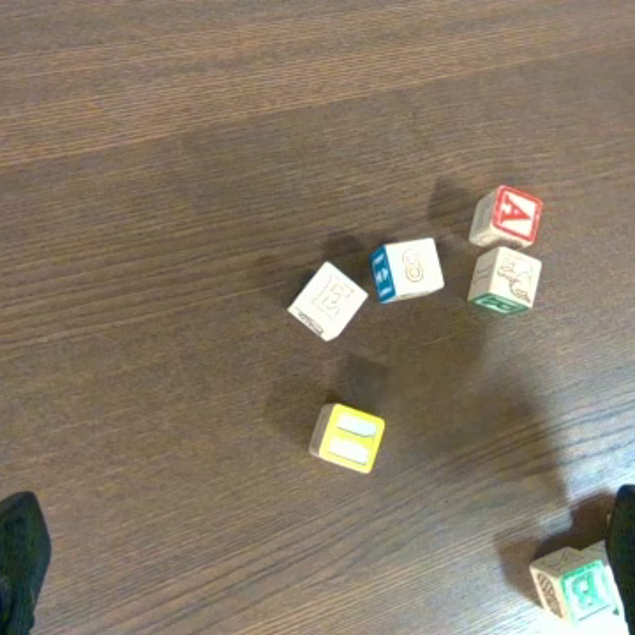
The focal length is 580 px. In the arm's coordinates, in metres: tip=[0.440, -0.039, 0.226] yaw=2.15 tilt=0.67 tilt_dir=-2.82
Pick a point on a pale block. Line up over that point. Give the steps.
Pale block: pixel (508, 272)
Spot straight below the gripper: (245, 456)
Error right in the image ≈ 0.151 m
Error up in the image ≈ 0.108 m
Image right, in the arm's axes = (cos(yaw), sin(yaw)) = (cos(2.15), sin(2.15)) = (-0.547, 0.837)
Image up, in the arm's axes = (-sin(yaw), cos(yaw)) = (-0.837, -0.547)
Move = error right × image right + error up × image up = 0.151 × (-0.547, 0.837) + 0.108 × (-0.837, -0.547) = (-0.173, 0.067) m
Goal = tip + move = (0.440, -0.039) + (-0.173, 0.067) = (0.267, 0.028) m
Distance to move = √((-0.173)² + 0.067²) = 0.186 m
Lined up already (within 0.02 m)? 0.186 ≥ 0.02, so no
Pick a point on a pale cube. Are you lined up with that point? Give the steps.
Pale cube: pixel (327, 302)
Spot straight below the gripper: (245, 456)
Error right in the image ≈ 0.040 m
Error up in the image ≈ 0.084 m
Image right, in the arm's axes = (cos(yaw), sin(yaw)) = (cos(2.15), sin(2.15)) = (-0.547, 0.837)
Image up, in the arm's axes = (-sin(yaw), cos(yaw)) = (-0.837, -0.547)
Move = error right × image right + error up × image up = 0.040 × (-0.547, 0.837) + 0.084 × (-0.837, -0.547) = (-0.092, -0.012) m
Goal = tip + move = (0.440, -0.039) + (-0.092, -0.012) = (0.348, -0.051) m
Distance to move = √((-0.092)² + (-0.012)²) = 0.093 m
Lined up (within 0.02 m)? 0.093 ≥ 0.02, so no
